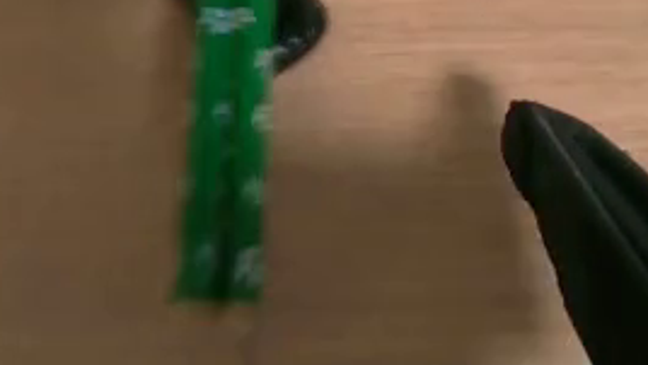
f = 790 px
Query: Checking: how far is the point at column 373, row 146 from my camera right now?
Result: The camera is 0.142 metres from the point at column 373, row 146.
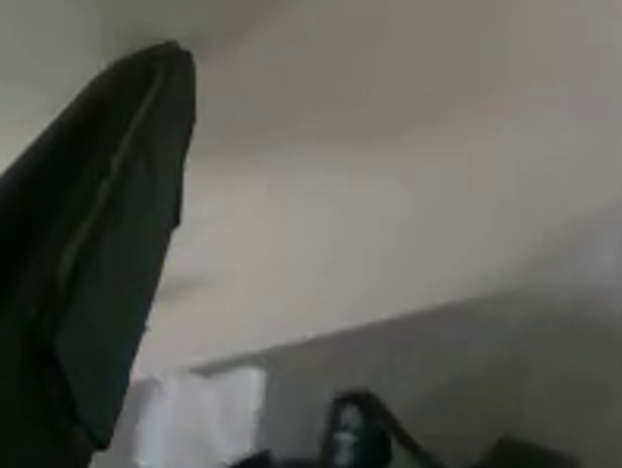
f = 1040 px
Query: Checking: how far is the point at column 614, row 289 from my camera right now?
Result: The camera is 0.686 metres from the point at column 614, row 289.
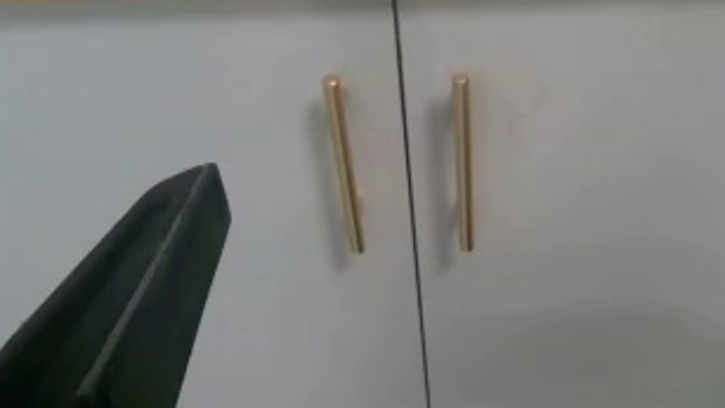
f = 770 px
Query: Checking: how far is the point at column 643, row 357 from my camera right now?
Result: The camera is 0.624 metres from the point at column 643, row 357.
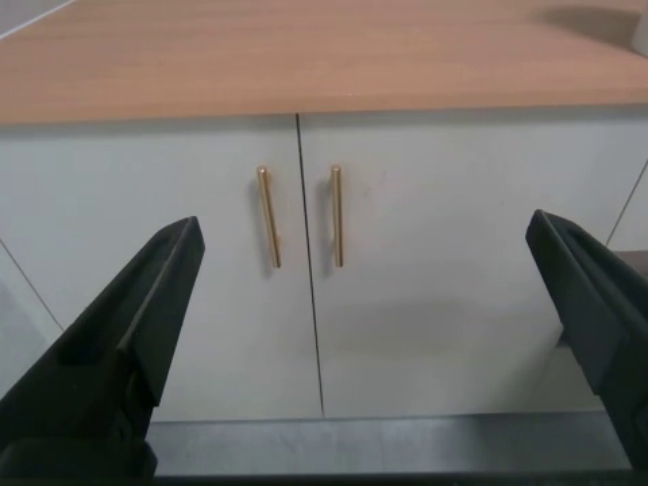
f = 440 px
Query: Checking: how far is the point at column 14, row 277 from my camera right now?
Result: The camera is 0.574 metres from the point at column 14, row 277.
